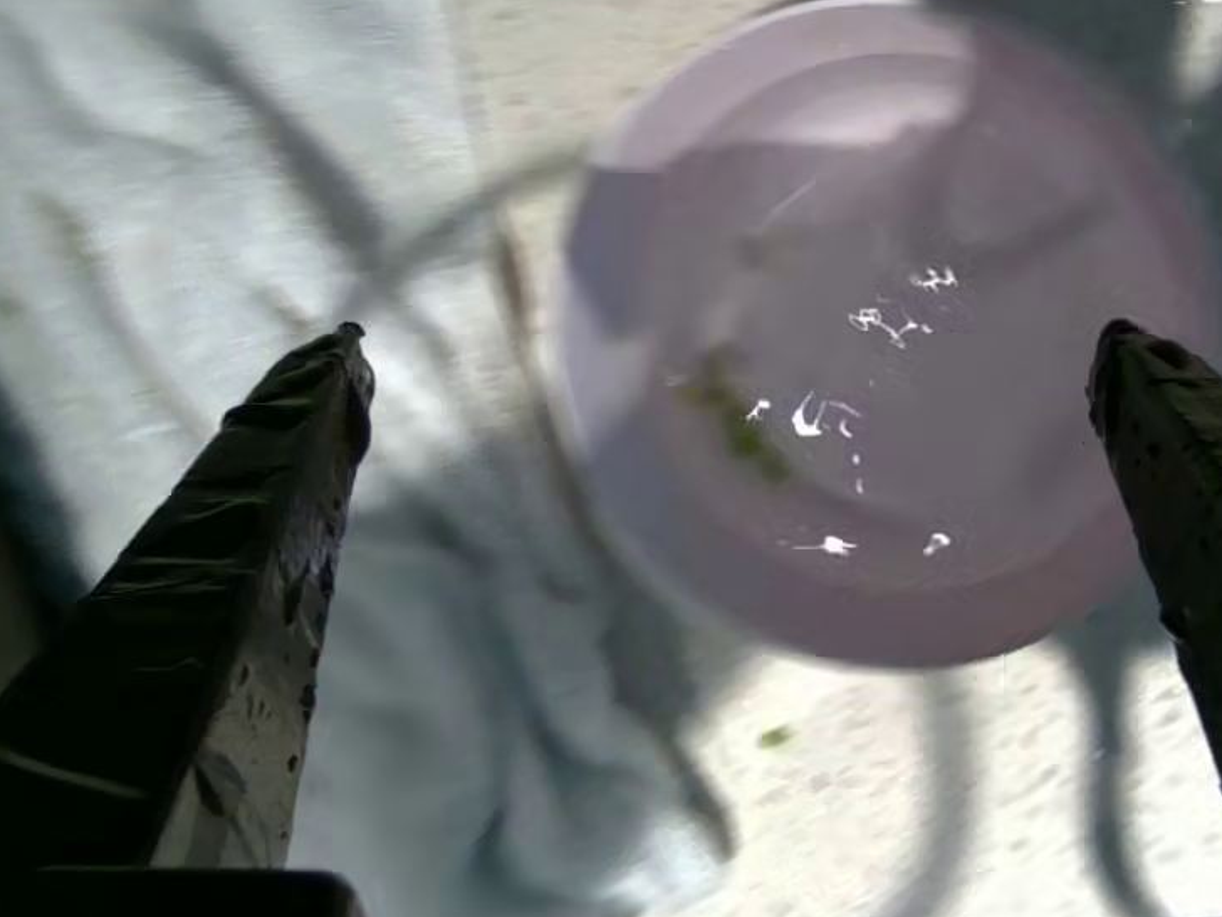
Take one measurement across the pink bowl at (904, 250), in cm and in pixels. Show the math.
True span ≈ 14.1 cm
Opposite edges: (764, 633), (989, 22)
Span in pixels = √((989 − 764)² + (633 − 22)²) = 651 px
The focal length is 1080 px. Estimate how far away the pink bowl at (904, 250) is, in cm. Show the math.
Depth = focal length × true span / span in pixels = 1080 × 14.1 / 651 = 23.4 cm
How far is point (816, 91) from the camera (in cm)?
22.8
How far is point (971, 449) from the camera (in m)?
0.235
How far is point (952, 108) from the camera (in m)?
0.223
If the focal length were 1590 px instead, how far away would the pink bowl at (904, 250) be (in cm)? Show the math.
Depth = focal length × true span / span in pixels = 1590 × 14.1 / 651 = 34.4 cm
